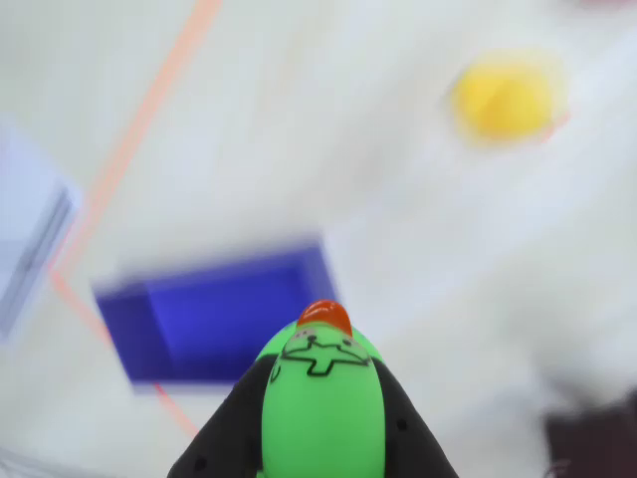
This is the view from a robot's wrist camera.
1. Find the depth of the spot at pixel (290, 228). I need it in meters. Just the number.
0.294
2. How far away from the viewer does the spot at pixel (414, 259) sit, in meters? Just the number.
0.268
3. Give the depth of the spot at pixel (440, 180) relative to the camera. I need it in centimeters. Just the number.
25.0
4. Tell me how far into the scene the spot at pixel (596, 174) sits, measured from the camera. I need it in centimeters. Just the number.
21.7
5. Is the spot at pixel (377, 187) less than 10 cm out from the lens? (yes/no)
No
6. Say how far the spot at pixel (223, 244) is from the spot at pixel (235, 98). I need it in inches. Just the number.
4.9
